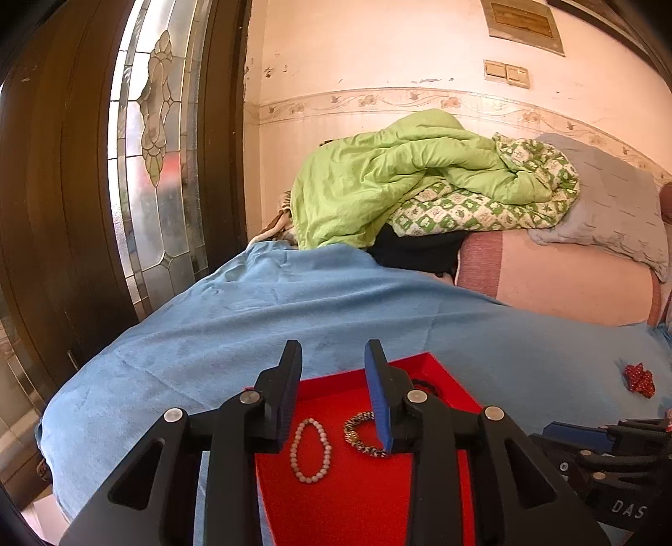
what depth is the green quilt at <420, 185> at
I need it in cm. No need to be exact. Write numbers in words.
Sixty-five centimetres

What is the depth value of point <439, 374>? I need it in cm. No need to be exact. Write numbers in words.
Twenty-nine centimetres

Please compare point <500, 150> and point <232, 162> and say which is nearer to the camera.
Point <500, 150>

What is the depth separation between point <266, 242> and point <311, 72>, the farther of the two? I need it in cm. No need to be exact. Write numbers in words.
Eleven centimetres

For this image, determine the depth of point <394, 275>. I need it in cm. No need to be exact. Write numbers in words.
Fifty-four centimetres

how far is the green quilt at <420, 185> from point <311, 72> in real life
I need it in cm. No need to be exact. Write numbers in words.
Sixty-nine centimetres

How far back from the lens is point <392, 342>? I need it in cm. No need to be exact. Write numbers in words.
Thirty-nine centimetres

